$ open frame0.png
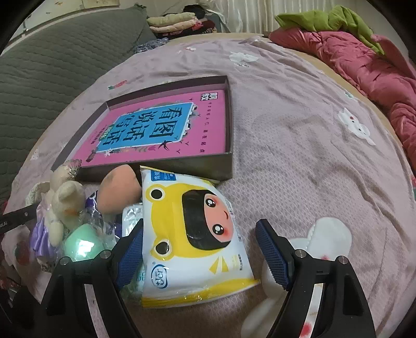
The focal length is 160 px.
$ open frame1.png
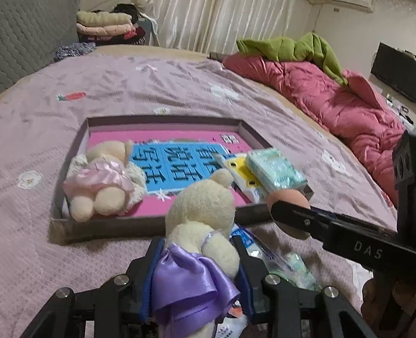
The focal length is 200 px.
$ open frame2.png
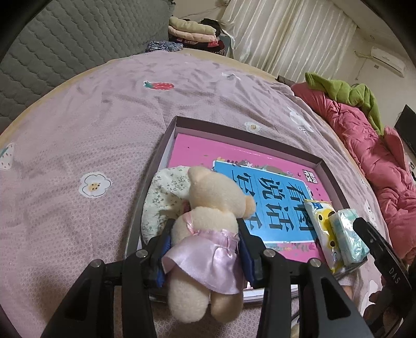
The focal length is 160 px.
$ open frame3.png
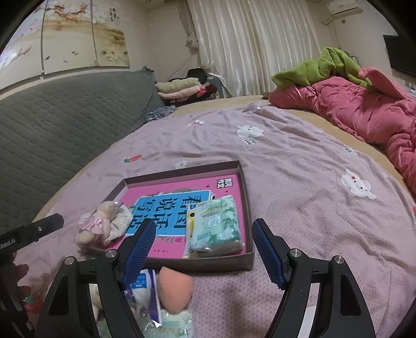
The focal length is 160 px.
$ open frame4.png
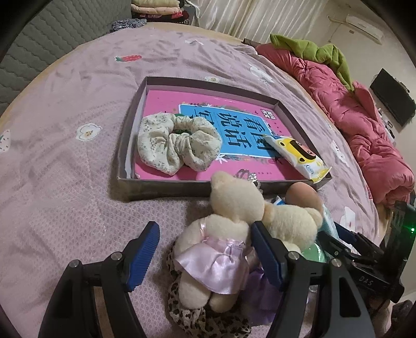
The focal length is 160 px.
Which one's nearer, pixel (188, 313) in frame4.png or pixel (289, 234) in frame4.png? It's pixel (188, 313) in frame4.png.
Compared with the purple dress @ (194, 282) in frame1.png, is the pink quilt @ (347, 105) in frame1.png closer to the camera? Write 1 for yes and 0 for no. 0
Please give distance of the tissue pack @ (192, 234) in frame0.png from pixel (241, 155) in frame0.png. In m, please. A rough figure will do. Just about 0.11 metres.
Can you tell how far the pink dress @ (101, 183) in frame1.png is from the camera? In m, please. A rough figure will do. The depth is 0.14 metres.
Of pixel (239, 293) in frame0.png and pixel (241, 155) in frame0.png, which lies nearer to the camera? Pixel (239, 293) in frame0.png sits closer.
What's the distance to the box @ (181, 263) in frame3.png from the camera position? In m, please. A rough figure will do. Estimated at 0.16 metres.
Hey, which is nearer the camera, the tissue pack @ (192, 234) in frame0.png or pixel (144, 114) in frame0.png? It looks like the tissue pack @ (192, 234) in frame0.png is nearer.
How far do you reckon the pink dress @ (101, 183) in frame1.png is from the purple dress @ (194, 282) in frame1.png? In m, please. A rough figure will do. Around 0.11 metres.
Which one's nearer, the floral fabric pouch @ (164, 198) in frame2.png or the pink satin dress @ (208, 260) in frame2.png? The pink satin dress is the nearer one.
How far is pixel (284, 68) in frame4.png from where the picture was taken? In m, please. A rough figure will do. Approximately 0.72 metres.
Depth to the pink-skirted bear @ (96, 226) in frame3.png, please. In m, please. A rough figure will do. Roughly 0.21 metres.
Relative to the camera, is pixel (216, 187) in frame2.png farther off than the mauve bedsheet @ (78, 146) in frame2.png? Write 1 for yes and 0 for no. 0
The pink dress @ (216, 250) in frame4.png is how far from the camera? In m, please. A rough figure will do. Somewhere near 0.10 metres.
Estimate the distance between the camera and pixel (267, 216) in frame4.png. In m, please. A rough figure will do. That's 0.12 metres.
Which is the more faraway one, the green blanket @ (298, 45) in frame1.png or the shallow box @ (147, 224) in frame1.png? The green blanket is the farther one.
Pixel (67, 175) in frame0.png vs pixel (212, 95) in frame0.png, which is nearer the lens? Pixel (67, 175) in frame0.png is closer.
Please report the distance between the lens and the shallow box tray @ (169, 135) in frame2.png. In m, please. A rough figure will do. 0.20 metres or so.
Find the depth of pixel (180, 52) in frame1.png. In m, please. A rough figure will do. About 1.30 metres.
